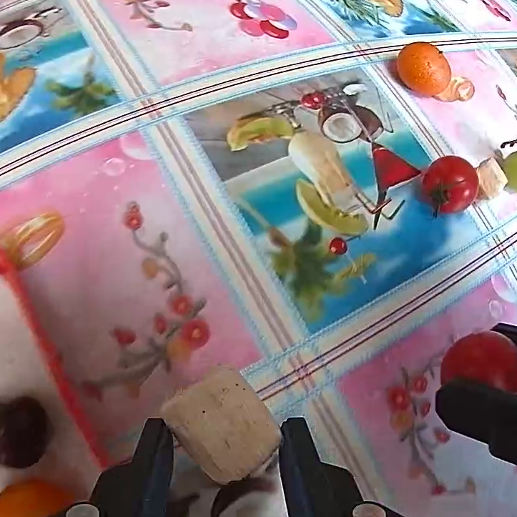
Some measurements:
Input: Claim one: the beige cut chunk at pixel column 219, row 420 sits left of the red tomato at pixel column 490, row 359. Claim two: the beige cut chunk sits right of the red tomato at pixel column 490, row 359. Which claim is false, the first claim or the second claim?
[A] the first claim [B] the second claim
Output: B
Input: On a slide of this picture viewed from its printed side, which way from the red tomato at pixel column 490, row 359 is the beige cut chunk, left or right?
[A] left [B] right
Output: A
